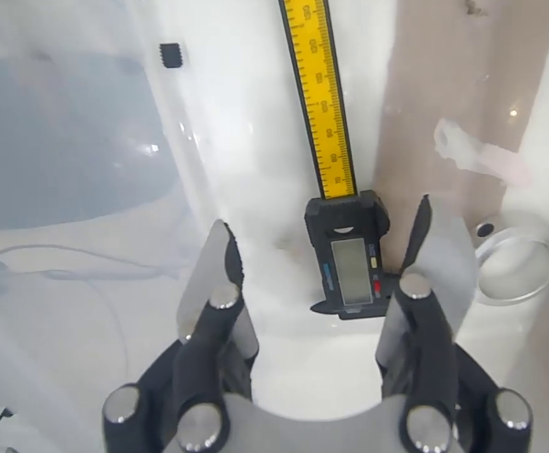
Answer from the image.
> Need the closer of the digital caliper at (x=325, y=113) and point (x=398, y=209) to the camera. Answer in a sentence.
For the digital caliper at (x=325, y=113) versus point (x=398, y=209), closer to the camera is the digital caliper at (x=325, y=113).
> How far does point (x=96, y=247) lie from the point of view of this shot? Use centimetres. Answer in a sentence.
The distance between the lens and point (x=96, y=247) is 17.7 cm.
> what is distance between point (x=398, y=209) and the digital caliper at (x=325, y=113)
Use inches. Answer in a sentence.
Point (x=398, y=209) and the digital caliper at (x=325, y=113) sit about 2.3 in from each other.
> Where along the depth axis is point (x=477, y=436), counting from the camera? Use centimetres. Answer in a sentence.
From the viewpoint of this photo, point (x=477, y=436) is 6.0 cm away.
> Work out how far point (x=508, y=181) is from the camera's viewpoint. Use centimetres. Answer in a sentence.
Looking through the camera, point (x=508, y=181) is about 11.8 cm away.
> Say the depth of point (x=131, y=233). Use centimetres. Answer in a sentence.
The range from the camera to point (x=131, y=233) is 16.7 cm.
